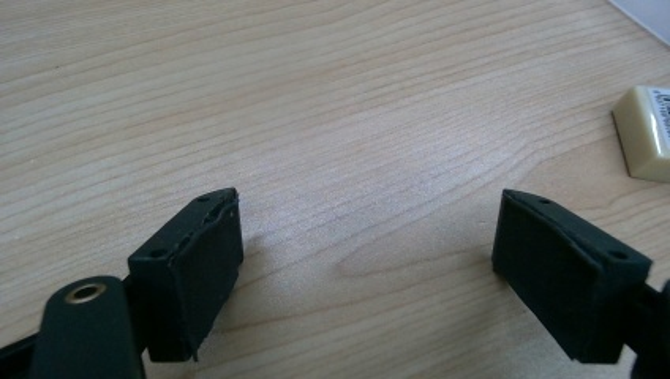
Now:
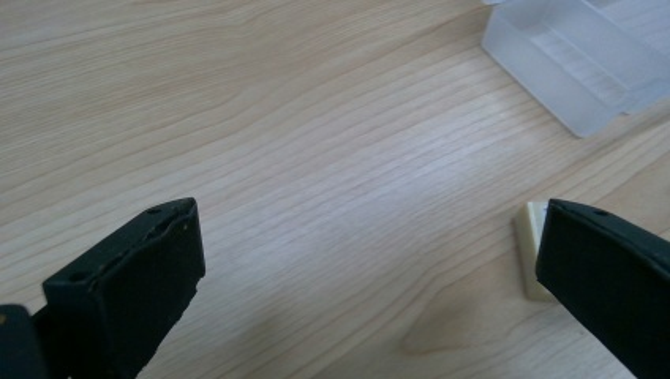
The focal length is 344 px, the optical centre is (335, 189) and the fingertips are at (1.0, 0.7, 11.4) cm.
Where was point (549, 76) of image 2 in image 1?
out of view
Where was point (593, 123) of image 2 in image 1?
out of view
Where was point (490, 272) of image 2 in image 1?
[591, 152]
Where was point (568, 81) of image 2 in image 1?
out of view
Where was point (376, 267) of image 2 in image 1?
[476, 137]
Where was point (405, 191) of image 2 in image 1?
[500, 82]
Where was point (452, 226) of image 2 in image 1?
[551, 112]
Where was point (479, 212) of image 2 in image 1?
[577, 103]
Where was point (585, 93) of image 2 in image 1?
out of view
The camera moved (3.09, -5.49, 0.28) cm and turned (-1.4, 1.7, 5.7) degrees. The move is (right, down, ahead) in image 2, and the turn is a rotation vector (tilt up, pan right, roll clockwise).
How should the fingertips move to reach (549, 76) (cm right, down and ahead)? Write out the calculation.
In image 1: out of view, so can't triangulate
Depth by eye: about 14.6 cm
Right of the camera: about 9.2 cm
Down from the camera: about -4.9 cm
From the fingertips = (right, down, depth) - fingertips = (9.2, -4.9, 14.6) - (1.0, 0.7, 11.4) = (8.2, -5.6, 3.2) cm
Between the fingers? no
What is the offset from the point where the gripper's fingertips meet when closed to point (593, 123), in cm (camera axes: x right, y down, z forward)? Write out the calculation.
In image 1: out of view, so can't triangulate
Depth by eye: about 13.8 cm
Right of the camera: about 10.5 cm
Down from the camera: about -2.7 cm
From the fingertips = (right, down, depth) - fingertips = (10.5, -2.7, 13.8) - (1.0, 0.7, 11.4) = (9.5, -3.4, 2.4) cm
Between the fingers? no
